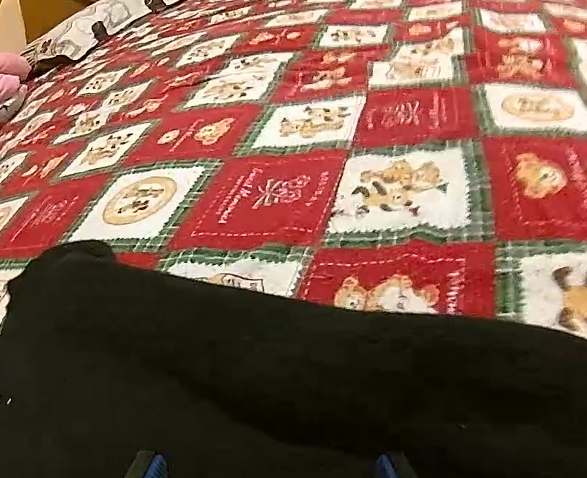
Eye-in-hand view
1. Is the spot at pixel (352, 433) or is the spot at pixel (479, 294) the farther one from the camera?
spot at pixel (479, 294)
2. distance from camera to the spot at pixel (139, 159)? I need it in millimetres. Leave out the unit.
344
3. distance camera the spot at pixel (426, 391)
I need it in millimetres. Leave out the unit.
114
